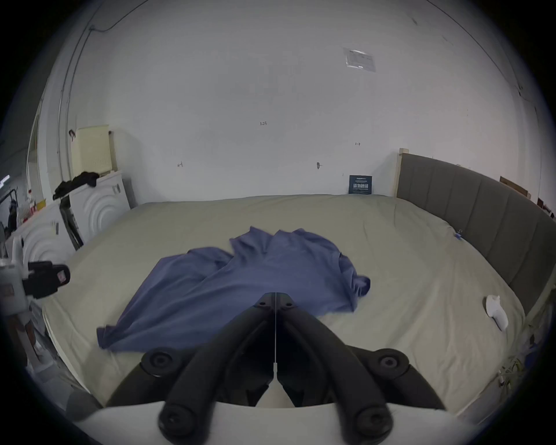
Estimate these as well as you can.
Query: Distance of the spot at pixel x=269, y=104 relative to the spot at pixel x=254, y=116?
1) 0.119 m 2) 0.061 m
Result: 1
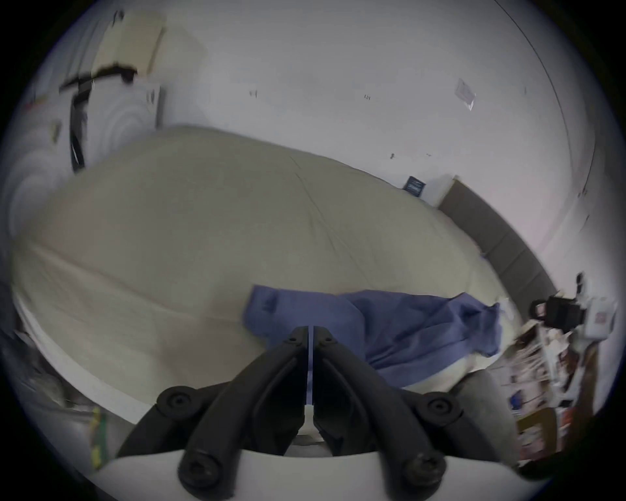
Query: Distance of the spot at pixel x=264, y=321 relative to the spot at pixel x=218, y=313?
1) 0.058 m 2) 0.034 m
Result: 1
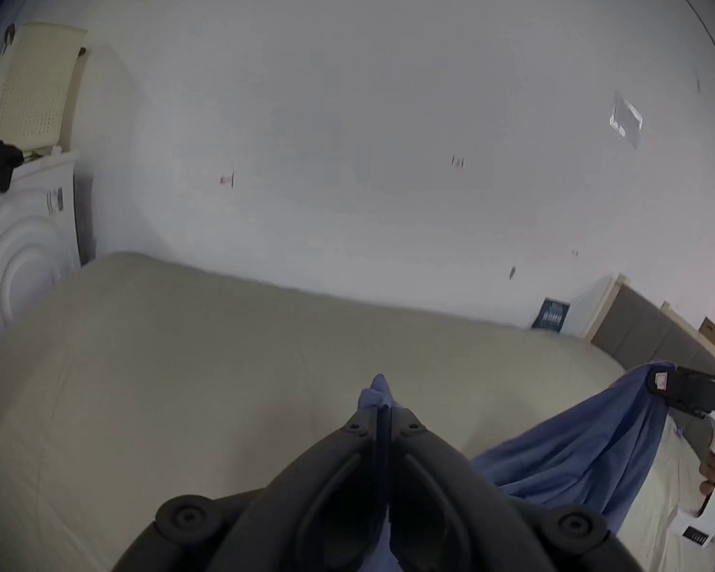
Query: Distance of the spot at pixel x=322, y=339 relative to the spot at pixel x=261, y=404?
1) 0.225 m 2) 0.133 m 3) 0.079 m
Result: 1
